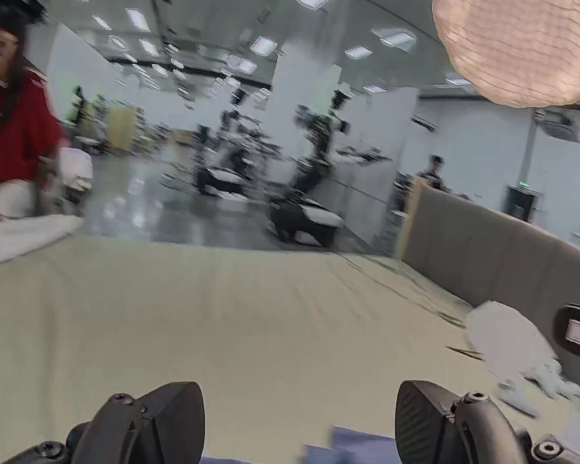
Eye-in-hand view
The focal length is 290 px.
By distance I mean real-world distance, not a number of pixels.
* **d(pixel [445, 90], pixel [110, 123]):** 857.3 centimetres.
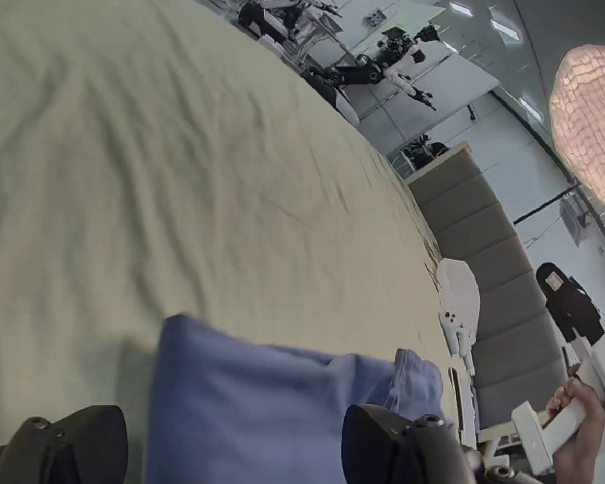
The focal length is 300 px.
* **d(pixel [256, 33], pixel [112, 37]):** 378.0 centimetres.
